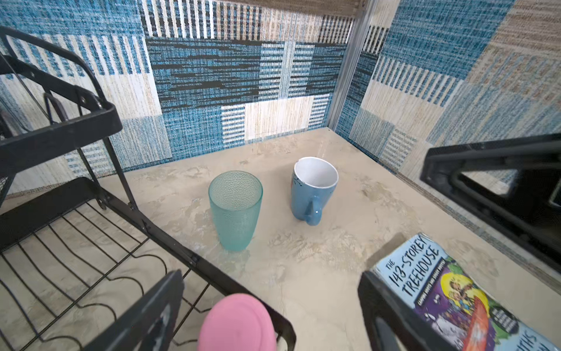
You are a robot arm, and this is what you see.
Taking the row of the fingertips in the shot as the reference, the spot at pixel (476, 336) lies below it.
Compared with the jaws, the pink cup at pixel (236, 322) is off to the left.
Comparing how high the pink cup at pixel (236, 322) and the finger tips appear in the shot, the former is lower.
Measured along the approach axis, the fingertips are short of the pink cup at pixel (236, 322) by 1 inch.
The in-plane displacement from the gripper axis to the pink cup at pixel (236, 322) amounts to 1 inch left and 3 inches down.
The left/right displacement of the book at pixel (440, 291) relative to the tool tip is 10 inches right.
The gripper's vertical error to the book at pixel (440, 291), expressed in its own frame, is 8 inches down.
